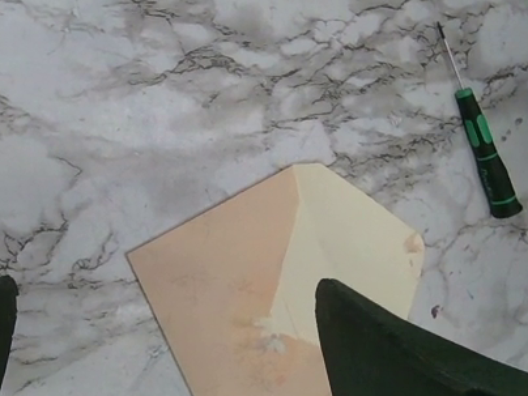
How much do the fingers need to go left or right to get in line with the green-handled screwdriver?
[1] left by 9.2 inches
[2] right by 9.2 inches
2
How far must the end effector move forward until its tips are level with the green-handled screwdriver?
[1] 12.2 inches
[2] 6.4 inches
2
